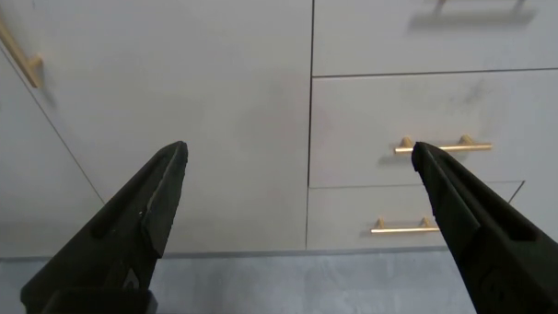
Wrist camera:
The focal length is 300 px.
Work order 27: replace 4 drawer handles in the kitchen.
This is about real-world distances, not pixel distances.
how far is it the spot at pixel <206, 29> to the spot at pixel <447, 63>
30.7 cm

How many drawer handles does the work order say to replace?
4 handles

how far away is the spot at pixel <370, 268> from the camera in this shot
73.1 cm

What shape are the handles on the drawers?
Thin, straight bars

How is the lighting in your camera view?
Rather dim and soft

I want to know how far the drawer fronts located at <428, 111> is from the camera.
42.9 cm

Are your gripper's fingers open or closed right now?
The gripper is open, with a wide gap between its two fingers.

